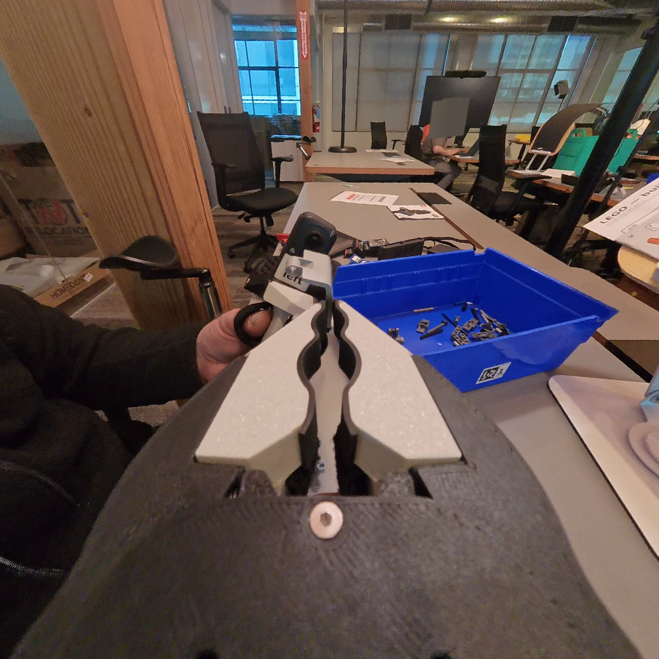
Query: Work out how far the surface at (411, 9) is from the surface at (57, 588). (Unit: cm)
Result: 728.0 cm
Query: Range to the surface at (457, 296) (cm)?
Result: 51.3 cm
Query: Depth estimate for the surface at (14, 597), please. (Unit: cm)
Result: 17.5 cm
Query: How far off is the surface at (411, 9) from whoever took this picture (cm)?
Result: 463.7 cm
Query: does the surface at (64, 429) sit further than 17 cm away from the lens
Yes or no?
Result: yes
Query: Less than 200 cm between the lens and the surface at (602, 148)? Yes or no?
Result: yes
